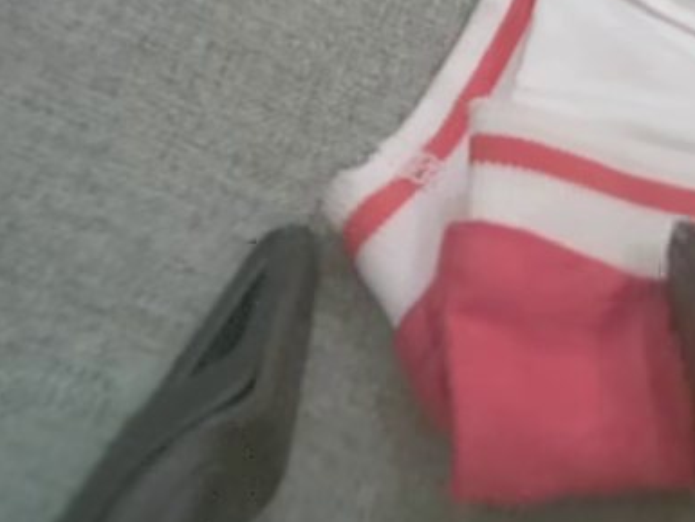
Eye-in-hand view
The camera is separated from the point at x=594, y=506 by 106mm.
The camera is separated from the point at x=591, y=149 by 111mm.
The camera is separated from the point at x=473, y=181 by 105mm.
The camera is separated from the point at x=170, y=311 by 97mm.
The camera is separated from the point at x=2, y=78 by 99mm.
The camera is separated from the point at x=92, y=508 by 73mm.
